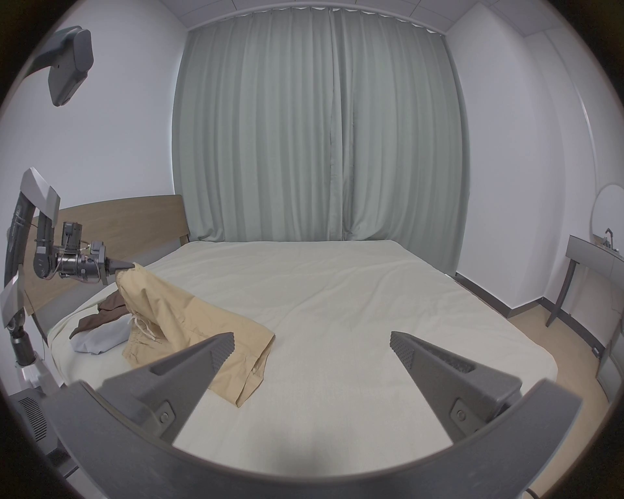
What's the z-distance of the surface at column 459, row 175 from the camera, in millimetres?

1171 mm.

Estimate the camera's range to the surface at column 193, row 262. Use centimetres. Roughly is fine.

98 cm.

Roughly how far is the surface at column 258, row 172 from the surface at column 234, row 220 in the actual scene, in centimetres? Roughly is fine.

49 cm.

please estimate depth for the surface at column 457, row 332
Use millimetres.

387 mm.

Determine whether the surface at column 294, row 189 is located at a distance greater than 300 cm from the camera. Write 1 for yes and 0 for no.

0

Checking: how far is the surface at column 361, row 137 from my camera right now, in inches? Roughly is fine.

47 in.

